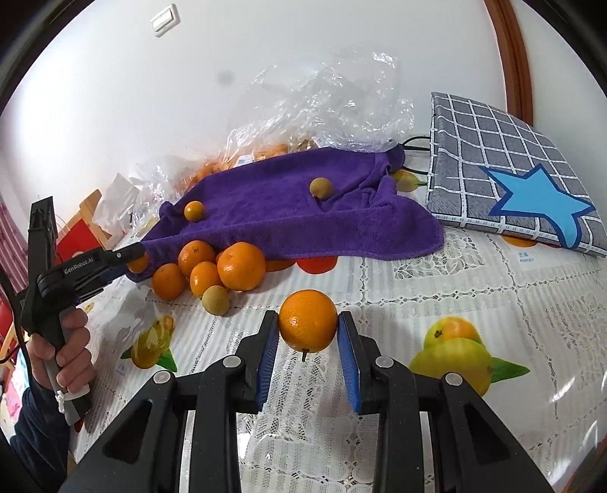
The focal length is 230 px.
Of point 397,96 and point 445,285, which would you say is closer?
point 445,285

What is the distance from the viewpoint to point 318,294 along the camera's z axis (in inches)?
4.68

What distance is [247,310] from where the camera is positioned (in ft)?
0.606

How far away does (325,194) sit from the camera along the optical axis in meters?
0.266

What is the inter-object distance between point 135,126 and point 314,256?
781mm

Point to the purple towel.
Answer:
[273, 212]

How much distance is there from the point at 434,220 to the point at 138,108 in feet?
2.729

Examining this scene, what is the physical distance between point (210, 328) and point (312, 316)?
114 mm

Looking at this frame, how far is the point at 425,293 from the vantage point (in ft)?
0.496

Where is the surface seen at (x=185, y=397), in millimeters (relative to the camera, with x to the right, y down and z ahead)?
(-42, 48, 62)

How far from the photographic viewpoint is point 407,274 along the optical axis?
6.64 inches

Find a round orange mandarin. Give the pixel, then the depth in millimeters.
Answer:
(308, 321), 109 millimeters

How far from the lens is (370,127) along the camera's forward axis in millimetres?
315

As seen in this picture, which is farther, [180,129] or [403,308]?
[180,129]

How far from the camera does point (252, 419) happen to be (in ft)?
0.372

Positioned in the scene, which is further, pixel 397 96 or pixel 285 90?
pixel 285 90

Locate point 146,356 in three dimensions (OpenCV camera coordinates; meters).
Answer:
(-0.151, 0.092, 0.167)

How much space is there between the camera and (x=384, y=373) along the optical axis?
70 mm

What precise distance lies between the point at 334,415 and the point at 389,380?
61 millimetres
